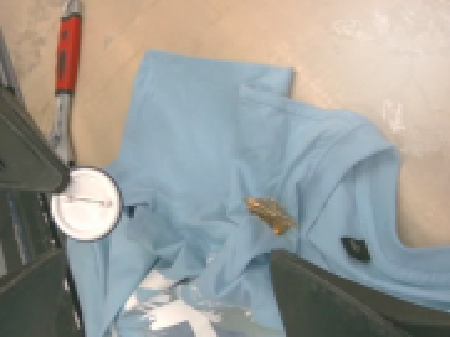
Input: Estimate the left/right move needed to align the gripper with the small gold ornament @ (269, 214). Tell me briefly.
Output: Something like 7.6 centimetres to the right.
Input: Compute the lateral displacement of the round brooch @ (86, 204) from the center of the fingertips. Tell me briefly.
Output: I'd say 4.7 centimetres to the left.
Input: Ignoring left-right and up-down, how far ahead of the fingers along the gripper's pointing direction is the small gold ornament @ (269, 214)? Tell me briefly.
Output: Approximately 9.3 centimetres.
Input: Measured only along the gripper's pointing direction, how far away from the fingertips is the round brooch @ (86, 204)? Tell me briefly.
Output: 5.9 centimetres more.
